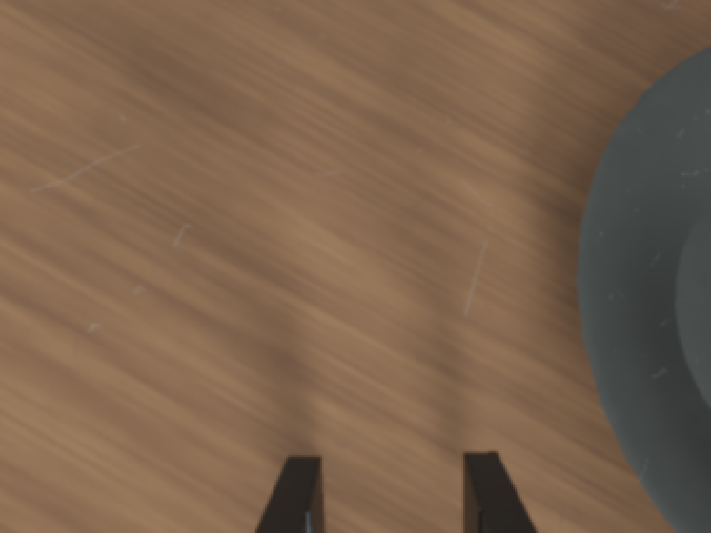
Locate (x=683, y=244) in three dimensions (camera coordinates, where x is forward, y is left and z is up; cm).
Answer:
(17.0, -9.0, 0.6)

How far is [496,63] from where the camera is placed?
18.5cm

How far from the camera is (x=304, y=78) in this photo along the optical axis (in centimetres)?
17.8

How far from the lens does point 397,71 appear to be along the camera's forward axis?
181 millimetres

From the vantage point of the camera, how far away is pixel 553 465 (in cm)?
15.6

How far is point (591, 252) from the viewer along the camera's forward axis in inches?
5.84

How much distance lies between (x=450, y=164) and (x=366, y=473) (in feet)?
0.28

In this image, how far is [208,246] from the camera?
0.16m

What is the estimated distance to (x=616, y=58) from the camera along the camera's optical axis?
18.9 cm

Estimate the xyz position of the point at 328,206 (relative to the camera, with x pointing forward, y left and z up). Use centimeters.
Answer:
(16.9, 0.7, 1.6)

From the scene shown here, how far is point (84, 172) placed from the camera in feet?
0.54

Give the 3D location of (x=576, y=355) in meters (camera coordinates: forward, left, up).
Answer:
(0.164, -0.058, -0.023)

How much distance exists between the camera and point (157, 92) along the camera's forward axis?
0.569 ft

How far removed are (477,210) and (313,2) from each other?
0.08 meters
